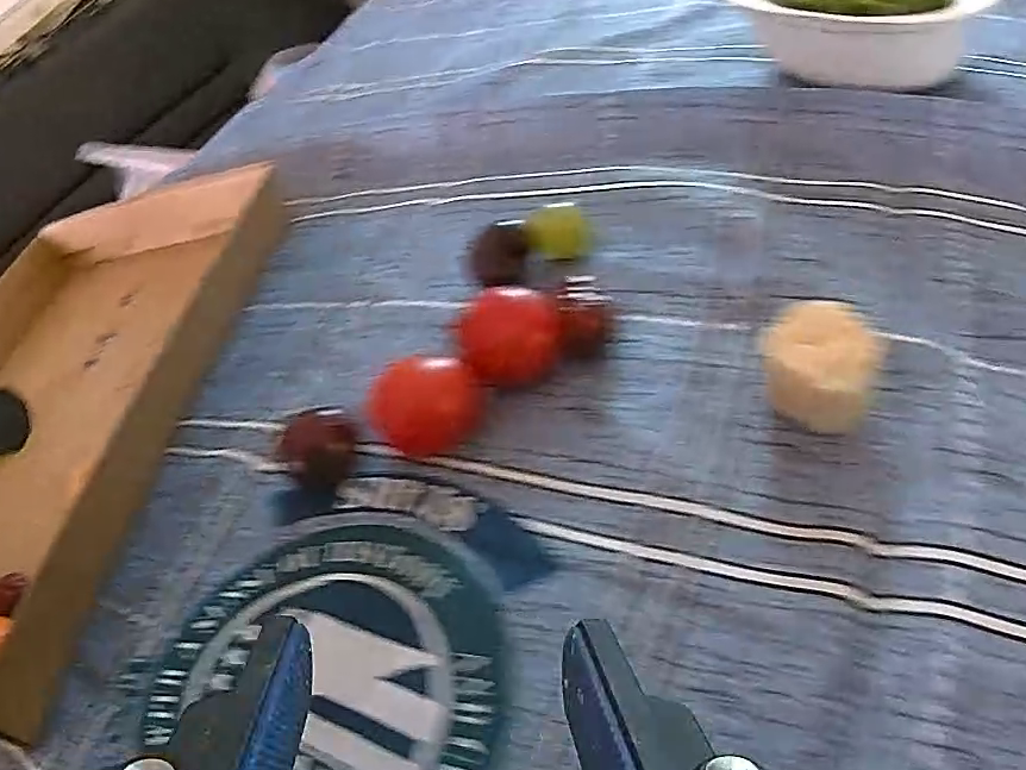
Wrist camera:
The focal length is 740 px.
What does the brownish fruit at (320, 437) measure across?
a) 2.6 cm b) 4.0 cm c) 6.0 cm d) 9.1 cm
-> a) 2.6 cm
